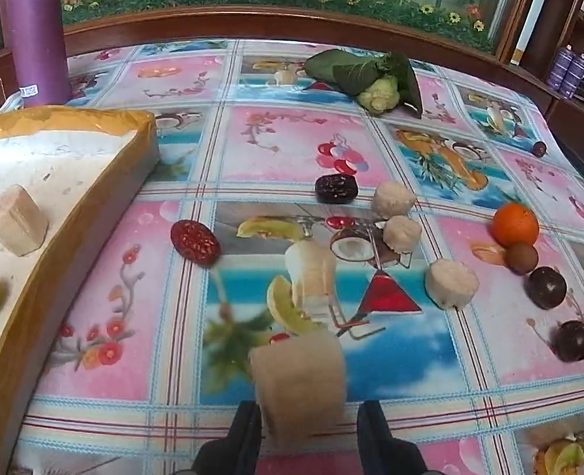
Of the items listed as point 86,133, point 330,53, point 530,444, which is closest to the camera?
point 530,444

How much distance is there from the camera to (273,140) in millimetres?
284

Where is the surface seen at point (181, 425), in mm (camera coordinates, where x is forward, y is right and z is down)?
(122, -44, 71)

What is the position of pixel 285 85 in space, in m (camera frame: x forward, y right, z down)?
(0.388, -0.009, -0.176)

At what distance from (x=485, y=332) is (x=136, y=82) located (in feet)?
1.409

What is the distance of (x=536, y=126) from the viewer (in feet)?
1.463

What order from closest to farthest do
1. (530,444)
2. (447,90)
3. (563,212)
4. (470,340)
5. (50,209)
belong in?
(530,444) → (470,340) → (50,209) → (563,212) → (447,90)

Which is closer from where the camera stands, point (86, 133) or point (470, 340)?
point (470, 340)

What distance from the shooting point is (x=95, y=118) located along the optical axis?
22.5 centimetres

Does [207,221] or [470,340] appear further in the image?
[207,221]

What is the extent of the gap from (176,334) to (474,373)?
5.70 inches

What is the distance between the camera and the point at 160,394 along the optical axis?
13.0cm

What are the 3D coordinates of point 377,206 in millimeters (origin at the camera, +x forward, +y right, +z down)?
(222, 53, -21)

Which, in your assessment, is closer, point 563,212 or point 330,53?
point 563,212

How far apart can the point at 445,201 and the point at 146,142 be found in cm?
21.0

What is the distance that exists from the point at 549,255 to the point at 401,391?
19.1 centimetres

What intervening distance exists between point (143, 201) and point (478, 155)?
0.314 metres

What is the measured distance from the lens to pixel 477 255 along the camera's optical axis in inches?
8.50

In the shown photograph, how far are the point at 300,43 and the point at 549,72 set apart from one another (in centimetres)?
126.7

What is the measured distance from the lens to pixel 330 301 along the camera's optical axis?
0.574ft

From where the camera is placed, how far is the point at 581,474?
0.111m

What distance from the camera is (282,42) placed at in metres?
0.456

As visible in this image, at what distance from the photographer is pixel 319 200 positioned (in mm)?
231
